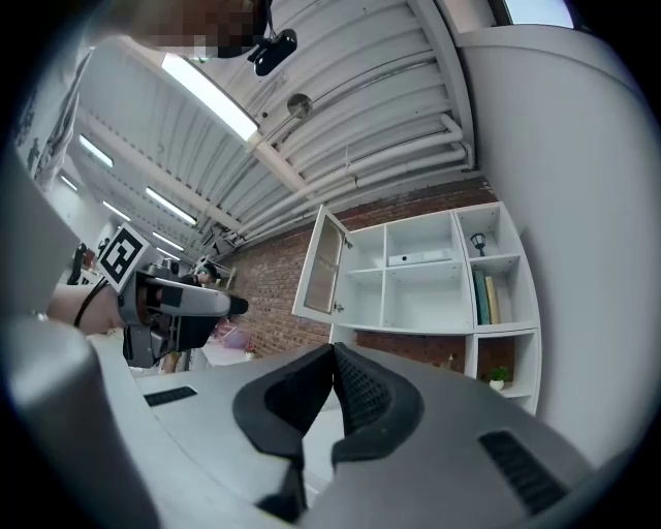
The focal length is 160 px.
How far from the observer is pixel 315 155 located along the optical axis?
161.4 cm

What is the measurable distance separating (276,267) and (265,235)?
2.992ft

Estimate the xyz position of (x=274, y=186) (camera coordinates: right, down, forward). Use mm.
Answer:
(-891, -1149, 2124)

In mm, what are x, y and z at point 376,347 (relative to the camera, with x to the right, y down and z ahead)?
(296, 586, 980)

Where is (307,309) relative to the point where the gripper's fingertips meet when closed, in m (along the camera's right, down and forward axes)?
(-0.122, 0.176, 0.635)

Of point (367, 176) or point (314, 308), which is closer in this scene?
point (314, 308)

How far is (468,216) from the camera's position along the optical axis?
0.704m

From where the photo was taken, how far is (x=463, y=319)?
0.656 metres

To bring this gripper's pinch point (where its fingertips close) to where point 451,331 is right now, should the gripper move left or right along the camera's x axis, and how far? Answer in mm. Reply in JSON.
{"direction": "right", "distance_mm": 509}

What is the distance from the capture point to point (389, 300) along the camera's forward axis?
0.857 metres

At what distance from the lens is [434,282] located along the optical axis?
0.871m

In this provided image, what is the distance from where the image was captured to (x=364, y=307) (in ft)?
3.527

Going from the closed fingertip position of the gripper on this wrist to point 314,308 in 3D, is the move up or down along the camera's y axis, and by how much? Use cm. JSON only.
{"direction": "down", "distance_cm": 18.1}

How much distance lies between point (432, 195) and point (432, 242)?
577 mm

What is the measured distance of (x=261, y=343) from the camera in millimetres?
1650

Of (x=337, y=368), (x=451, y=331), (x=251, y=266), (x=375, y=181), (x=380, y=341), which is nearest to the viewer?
(x=337, y=368)

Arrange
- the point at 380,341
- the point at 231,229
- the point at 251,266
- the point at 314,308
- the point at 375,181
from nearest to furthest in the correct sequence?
the point at 314,308 → the point at 380,341 → the point at 375,181 → the point at 251,266 → the point at 231,229

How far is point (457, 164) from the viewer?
3.298ft

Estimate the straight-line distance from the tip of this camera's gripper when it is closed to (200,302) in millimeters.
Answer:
141

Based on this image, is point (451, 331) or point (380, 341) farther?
point (380, 341)

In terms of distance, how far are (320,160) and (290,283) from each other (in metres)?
1.522

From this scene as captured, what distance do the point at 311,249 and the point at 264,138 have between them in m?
1.500

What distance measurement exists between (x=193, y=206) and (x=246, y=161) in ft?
6.058

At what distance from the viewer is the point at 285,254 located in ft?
7.141

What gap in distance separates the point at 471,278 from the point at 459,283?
23.6cm

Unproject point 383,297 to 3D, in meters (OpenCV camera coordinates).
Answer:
(0.261, 0.178, 0.782)

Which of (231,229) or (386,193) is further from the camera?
(231,229)
